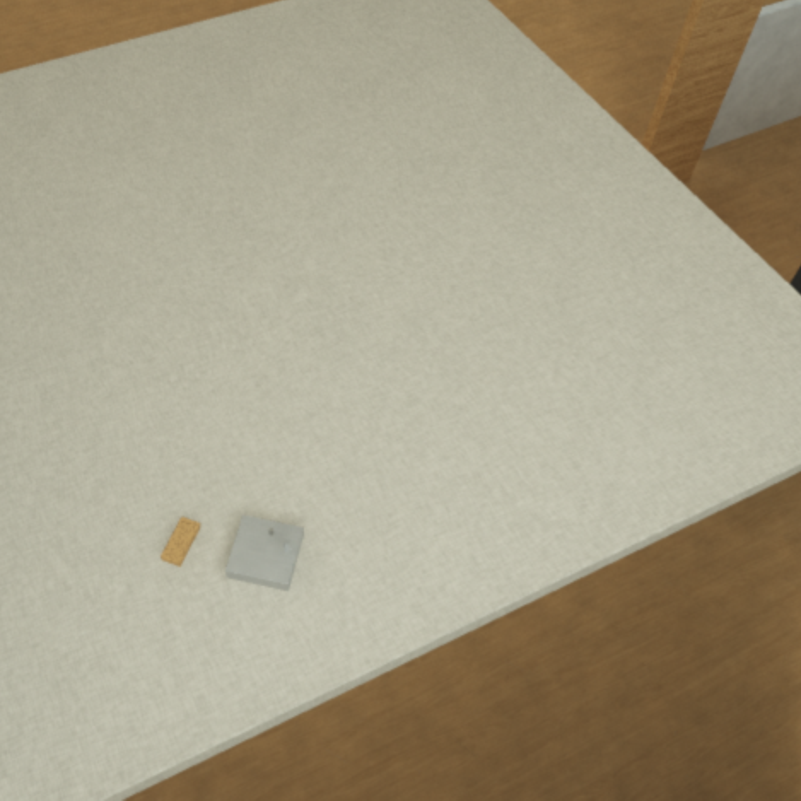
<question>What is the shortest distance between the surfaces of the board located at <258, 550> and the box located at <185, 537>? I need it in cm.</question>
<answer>4.3</answer>
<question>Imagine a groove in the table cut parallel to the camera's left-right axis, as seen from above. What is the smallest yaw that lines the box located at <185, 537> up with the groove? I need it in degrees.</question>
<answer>72</answer>
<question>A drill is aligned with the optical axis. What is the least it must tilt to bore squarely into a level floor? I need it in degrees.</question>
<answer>36</answer>
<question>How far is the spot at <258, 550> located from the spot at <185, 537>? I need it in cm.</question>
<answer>8.2</answer>
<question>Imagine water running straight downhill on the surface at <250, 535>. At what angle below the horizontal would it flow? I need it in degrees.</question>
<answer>0</answer>
